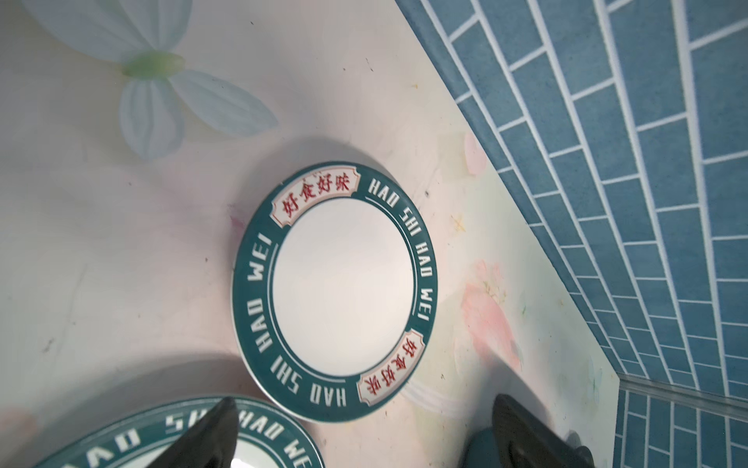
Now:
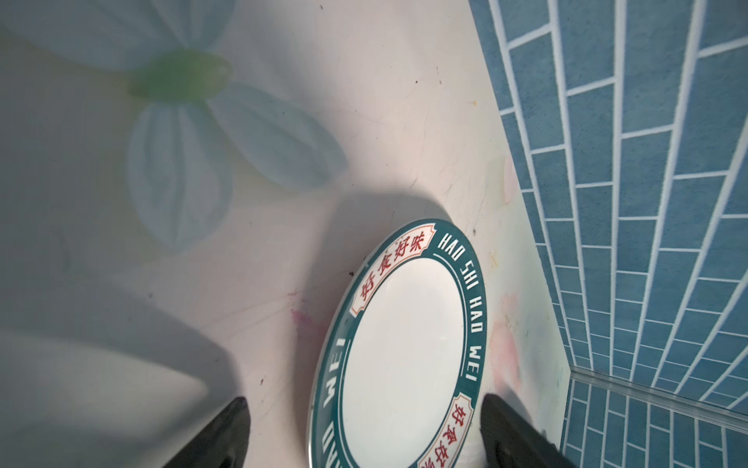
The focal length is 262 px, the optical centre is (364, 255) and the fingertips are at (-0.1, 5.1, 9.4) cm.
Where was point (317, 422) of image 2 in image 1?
[239, 288]
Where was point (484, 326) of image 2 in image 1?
[433, 271]
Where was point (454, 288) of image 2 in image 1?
[395, 231]
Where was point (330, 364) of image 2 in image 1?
[252, 250]
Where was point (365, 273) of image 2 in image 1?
[281, 191]
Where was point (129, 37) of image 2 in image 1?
[121, 45]
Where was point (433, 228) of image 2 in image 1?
[356, 172]
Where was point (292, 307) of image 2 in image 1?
[231, 214]
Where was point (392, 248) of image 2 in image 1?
[310, 179]
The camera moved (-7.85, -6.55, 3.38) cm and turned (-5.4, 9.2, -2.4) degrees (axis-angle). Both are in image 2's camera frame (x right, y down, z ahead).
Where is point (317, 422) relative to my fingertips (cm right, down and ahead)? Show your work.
Match in image 1: (239, 288)
Lens distortion: small
Without the rotation = (239, 288) rotated by (5.4, -9.2, 2.4) degrees = (183, 258)
Parallax in y = 258 - 422 = -164 px
Pixels from centre = 258 - 255 = 3 px
Depth = (focal length · move down - pixels from centre · move ahead) / parallax = (262 · (-6.55) - 3 · 3.38) / (-164) = (-1716.1 - 10.14) / (-164) = -1726.24 / (-164) = 10.5 cm
Right of the camera ≈ -1.9 cm
Down from the camera ≈ 6.2 cm
Offset = (right, down, depth) - fingertips = (-1.9, 6.2, 10.5) - (-0.1, 5.1, 9.4) = (-1.8, 1.1, 1.1) cm
Would the fingertips close on that exact spot? maybe
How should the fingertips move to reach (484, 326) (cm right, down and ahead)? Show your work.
Match in image 1: (433, 271)
Lens distortion: small
Without the rotation = (433, 271) rotated by (5.4, -9.2, 2.4) degrees = (389, 248)
Parallax in x = 389 - 484 = -95 px
Pixels from centre = 389 - 364 = 25 px
Depth = (focal length · move right - pixels from centre · move ahead) / parallax = (262 · (-7.85) - 25 · 3.38) / (-95) = (-2056.7 - 84.5) / (-95) = -2141.2 / (-95) = 22.5 cm
Right of the camera ≈ 10.3 cm
Down from the camera ≈ 5.7 cm
Offset = (right, down, depth) - fingertips = (10.3, 5.7, 22.5) - (-0.1, 5.1, 9.4) = (10.4, 0.6, 13.1) cm
Would the fingertips close on that exact spot? no
